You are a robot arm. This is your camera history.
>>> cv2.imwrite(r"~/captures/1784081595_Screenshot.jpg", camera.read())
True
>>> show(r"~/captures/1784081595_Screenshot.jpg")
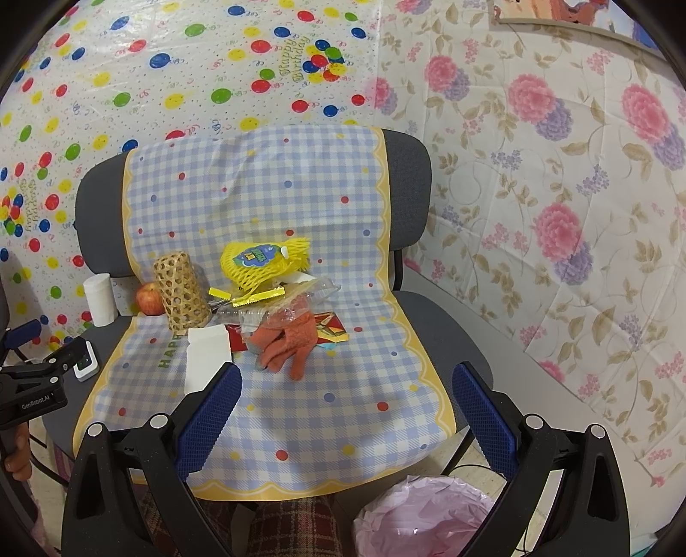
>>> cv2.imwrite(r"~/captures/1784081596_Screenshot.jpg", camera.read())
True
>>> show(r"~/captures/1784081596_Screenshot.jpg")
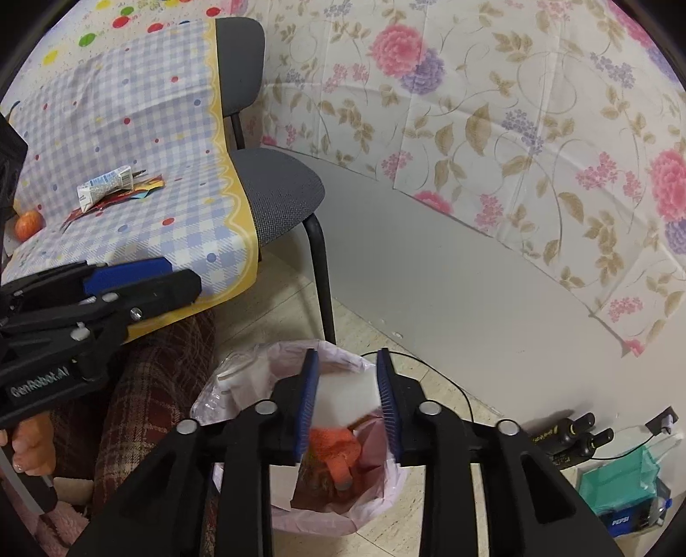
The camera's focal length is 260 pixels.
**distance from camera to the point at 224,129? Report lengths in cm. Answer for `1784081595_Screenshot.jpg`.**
52.4

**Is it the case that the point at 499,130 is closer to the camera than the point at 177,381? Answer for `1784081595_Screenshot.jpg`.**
nope

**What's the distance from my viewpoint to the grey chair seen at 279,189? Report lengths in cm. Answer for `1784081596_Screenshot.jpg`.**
29.8

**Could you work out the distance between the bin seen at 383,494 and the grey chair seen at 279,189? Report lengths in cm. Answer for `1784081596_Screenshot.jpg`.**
38.9

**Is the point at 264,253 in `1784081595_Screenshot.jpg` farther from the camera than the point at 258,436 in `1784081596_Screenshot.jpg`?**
yep

